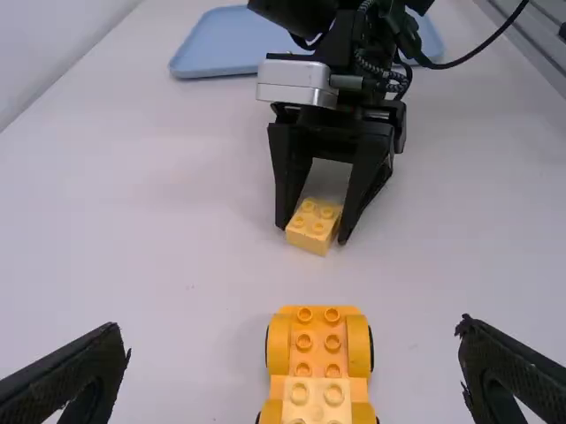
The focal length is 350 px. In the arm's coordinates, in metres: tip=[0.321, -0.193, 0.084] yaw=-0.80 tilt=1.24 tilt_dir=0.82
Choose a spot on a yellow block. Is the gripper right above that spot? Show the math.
Yellow block: at (313, 401)
Going straight down, the gripper lands at: (321, 421)
Gap right in the picture ≈ -0.004 m
Gap up in the picture ≈ 0.009 m
Picture right, in the arm's axes = (cos(yaw), sin(yaw)) = (cos(-0.80), sin(-0.80)) = (0.697, -0.717)
Picture up, in the arm's axes = (-sin(yaw), cos(yaw)) = (0.717, 0.697)
Move = gap right × picture right + gap up × picture up = -0.004 × (0.697, -0.717) + 0.009 × (0.717, 0.697) = (0.004, 0.009) m
Goal = tip + move = (0.321, -0.193) + (0.004, 0.009) = (0.325, -0.184) m
Distance to move = √(0.004² + 0.009²) = 0.010 m
Lined up (within 0.02 m)? 0.010 < 0.02, so yes
